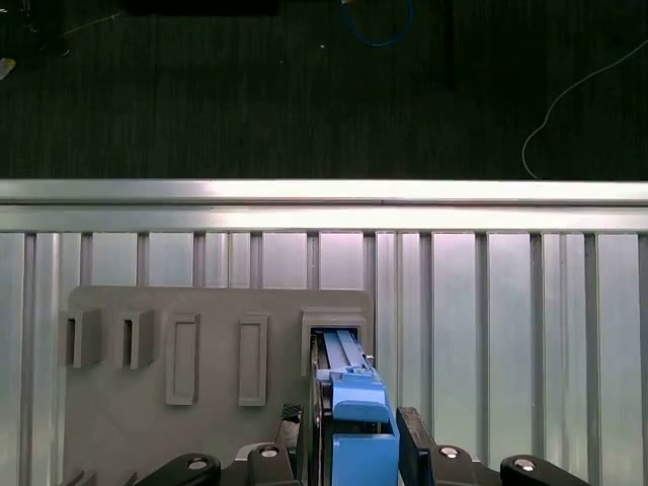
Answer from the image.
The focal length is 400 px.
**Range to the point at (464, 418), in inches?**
~11.0 inches

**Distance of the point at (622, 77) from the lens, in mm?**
~1152 millimeters

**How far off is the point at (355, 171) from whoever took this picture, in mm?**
~1097 millimeters

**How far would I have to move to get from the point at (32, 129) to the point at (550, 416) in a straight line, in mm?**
~1332 millimeters

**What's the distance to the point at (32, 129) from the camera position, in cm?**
~108.8 centimeters

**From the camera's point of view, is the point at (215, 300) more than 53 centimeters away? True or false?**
False

